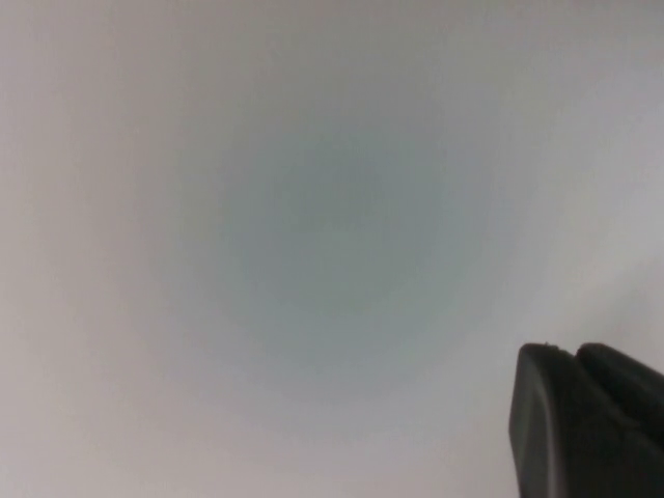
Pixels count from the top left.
Prompt: The spot at column 64, row 74 is it farther from camera than the spot at column 432, row 184?
Response: No

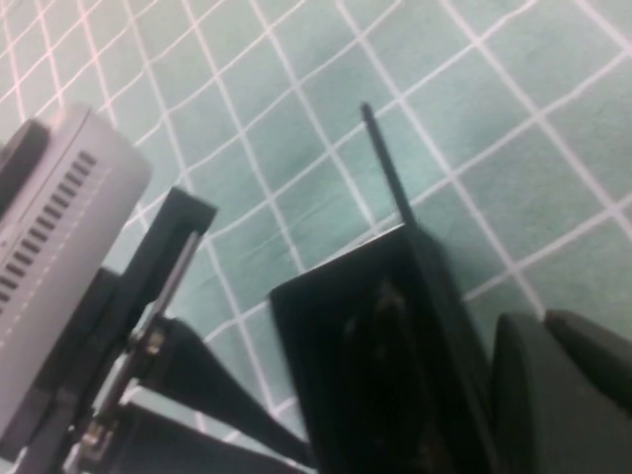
Prompt: The spot at column 447, row 108 is it farther from camera than the spot at column 503, row 331?
Response: Yes

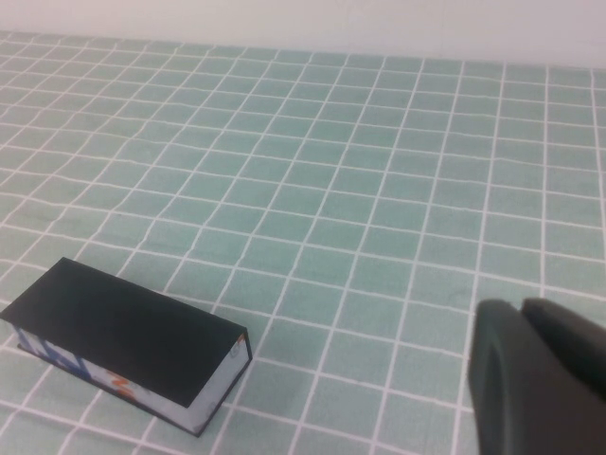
Prompt: The spot at column 294, row 349 is it farther from camera than the spot at column 57, row 121?
Response: No

